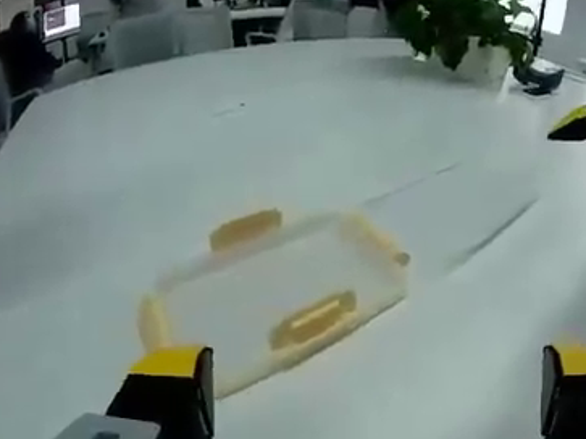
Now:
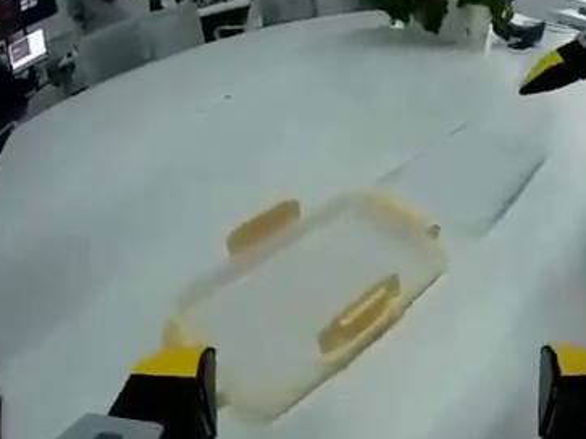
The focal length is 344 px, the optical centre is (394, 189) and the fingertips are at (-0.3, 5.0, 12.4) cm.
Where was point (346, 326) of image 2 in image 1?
[296, 329]
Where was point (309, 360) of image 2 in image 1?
[259, 354]
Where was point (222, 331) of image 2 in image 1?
[192, 316]
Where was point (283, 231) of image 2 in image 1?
[264, 236]
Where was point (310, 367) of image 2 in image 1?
[260, 360]
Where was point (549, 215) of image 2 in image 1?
[524, 259]
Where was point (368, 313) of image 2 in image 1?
[319, 322]
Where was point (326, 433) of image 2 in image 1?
[263, 421]
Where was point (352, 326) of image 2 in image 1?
[302, 330]
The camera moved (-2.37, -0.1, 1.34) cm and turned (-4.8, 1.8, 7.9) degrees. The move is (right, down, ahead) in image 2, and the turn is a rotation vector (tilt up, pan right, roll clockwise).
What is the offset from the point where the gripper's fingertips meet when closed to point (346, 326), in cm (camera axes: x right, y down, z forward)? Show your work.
Same point in image 1: (296, 329)
Lens distortion: too large to triangulate
Estimated depth: about 16.9 cm
Right of the camera: about -2.5 cm
Down from the camera: about 7.2 cm
Offset = (right, down, depth) - fingertips = (-2.5, 7.2, 16.9) - (-0.3, 5.0, 12.4) = (-2.2, 2.2, 4.5) cm
Between the fingers? no
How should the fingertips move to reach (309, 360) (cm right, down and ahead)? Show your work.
Same point in image 1: (259, 354)
Lens distortion: too large to triangulate
Estimated depth: about 17.3 cm
Right of the camera: about -4.8 cm
Down from the camera: about 9.7 cm
Offset = (right, down, depth) - fingertips = (-4.8, 9.7, 17.3) - (-0.3, 5.0, 12.4) = (-4.5, 4.7, 4.9) cm
Between the fingers? no
